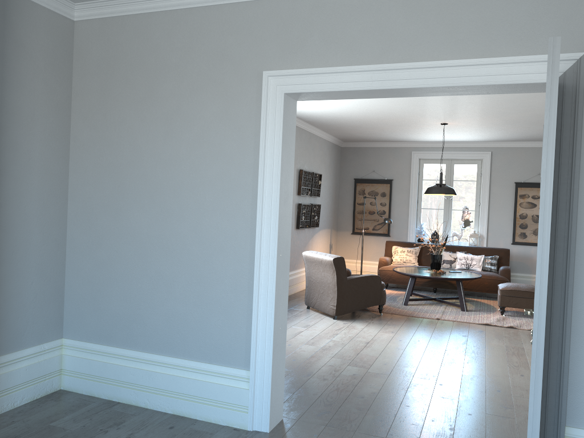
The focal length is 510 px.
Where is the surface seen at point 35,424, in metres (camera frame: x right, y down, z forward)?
(-1.55, 1.26, 3.06)

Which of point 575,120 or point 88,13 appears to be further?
point 88,13

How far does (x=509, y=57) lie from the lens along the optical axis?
2576 millimetres

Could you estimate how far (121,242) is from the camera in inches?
138

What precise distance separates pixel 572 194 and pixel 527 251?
730cm

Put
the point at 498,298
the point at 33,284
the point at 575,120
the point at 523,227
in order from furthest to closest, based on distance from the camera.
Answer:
the point at 523,227
the point at 498,298
the point at 33,284
the point at 575,120

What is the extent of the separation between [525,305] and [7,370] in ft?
20.0

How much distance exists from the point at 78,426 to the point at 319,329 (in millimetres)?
3126

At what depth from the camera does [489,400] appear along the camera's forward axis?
12.4 feet

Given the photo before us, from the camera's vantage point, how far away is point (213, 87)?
3.24 meters

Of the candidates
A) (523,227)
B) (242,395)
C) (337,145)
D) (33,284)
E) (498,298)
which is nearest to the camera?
(242,395)

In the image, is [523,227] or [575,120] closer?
[575,120]

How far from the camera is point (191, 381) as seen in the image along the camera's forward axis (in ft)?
10.7

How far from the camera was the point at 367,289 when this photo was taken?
647cm

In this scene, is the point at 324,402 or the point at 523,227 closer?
the point at 324,402

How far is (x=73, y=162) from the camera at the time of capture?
12.0 feet

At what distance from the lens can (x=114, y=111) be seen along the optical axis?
3.52 metres

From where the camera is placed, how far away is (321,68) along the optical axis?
9.63 feet

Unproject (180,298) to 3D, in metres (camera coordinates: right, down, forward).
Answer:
(-0.73, 0.55, 3.33)

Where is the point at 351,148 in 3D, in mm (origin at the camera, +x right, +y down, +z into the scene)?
(1204, -1370, 10317)

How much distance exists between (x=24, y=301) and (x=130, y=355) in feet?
2.55

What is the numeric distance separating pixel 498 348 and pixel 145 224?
3.89 meters

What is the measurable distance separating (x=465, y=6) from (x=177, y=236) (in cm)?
219
